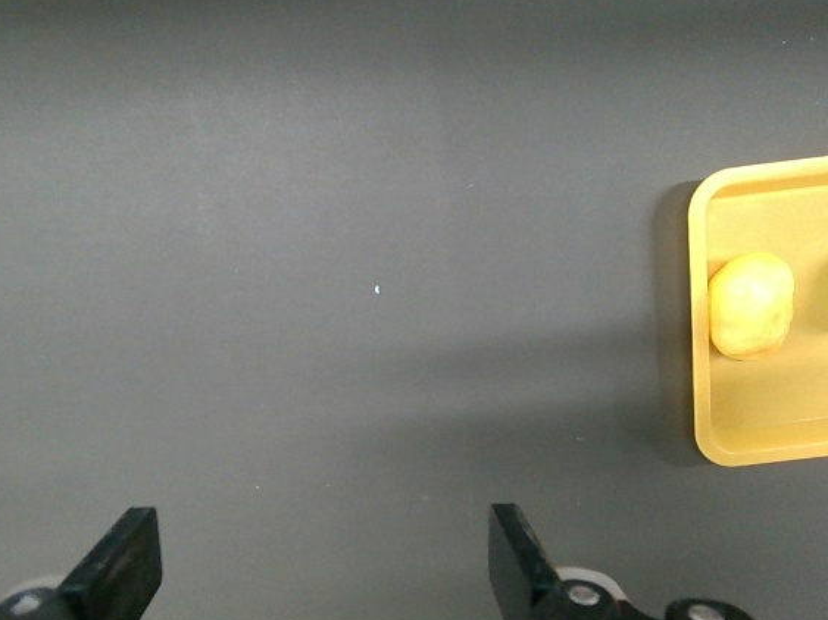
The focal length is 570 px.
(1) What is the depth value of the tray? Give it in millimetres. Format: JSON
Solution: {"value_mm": 533}
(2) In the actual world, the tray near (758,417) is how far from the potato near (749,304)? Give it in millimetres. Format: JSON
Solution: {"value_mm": 133}
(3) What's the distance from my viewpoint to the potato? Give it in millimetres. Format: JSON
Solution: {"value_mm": 469}
